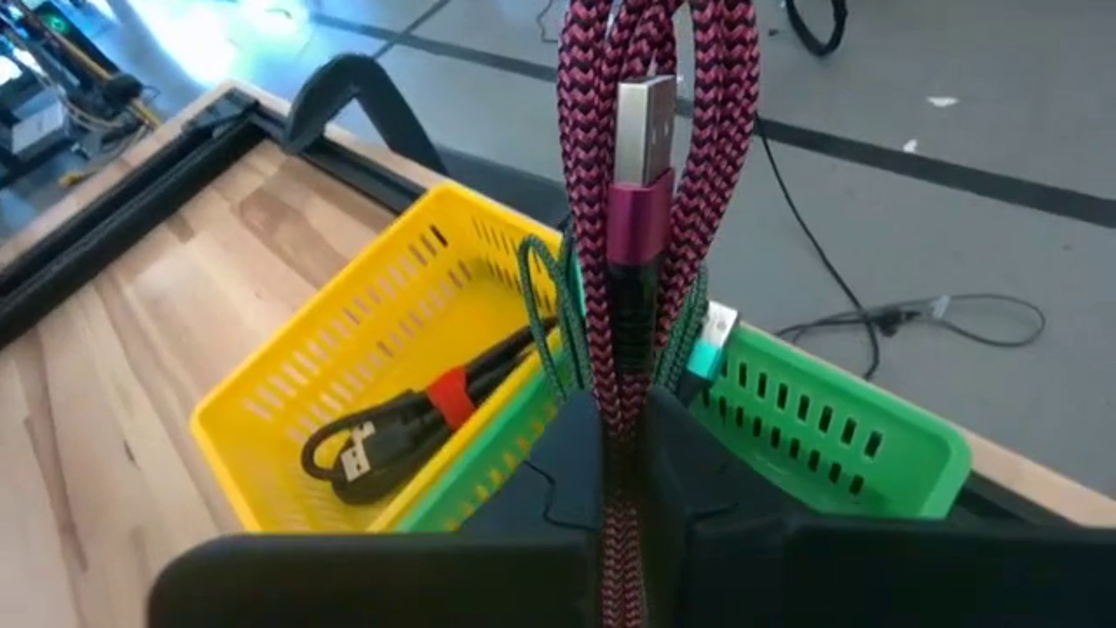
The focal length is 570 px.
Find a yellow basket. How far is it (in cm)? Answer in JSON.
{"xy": [421, 304], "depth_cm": 28.0}
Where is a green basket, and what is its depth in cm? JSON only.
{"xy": [855, 450], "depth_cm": 16.8}
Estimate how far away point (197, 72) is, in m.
3.182
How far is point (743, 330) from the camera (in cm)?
17.6
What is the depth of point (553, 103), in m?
1.893
